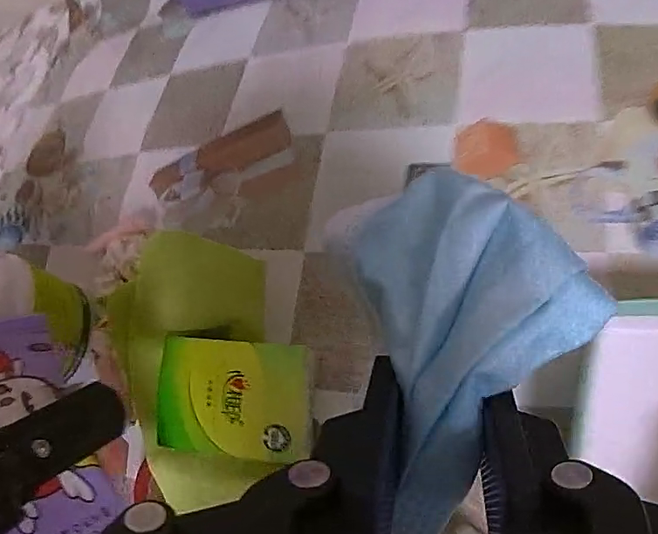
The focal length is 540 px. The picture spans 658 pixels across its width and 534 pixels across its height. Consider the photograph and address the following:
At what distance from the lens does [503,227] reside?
0.104m

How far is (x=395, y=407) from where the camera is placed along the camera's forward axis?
101mm

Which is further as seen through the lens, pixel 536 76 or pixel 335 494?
pixel 536 76

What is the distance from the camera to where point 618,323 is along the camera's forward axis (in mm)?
169

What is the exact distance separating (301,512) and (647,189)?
187 mm

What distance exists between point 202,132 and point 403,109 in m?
0.122

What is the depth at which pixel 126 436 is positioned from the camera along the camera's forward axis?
0.826 ft

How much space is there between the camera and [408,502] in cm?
10.3

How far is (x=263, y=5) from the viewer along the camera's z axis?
1.061ft

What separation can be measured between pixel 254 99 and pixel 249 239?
8.7cm

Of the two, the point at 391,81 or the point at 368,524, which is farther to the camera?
the point at 391,81

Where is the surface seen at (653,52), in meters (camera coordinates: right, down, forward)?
(0.150, -0.102, 0.204)

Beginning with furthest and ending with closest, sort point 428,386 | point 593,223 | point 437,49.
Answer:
point 437,49 → point 593,223 → point 428,386

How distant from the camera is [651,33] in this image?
207 mm

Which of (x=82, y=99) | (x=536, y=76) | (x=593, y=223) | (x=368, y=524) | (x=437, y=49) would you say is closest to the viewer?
(x=368, y=524)

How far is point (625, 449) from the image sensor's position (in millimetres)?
160

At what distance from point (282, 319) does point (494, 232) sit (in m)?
0.147

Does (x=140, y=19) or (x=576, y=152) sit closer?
(x=576, y=152)

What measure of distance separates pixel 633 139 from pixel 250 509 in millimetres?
207

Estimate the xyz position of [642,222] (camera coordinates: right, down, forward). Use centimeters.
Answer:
(12.3, -1.6, 18.5)

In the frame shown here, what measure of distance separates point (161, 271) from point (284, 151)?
0.305 ft

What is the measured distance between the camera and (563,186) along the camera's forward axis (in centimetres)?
20.3

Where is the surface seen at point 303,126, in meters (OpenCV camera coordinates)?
(-0.014, -0.072, 0.269)
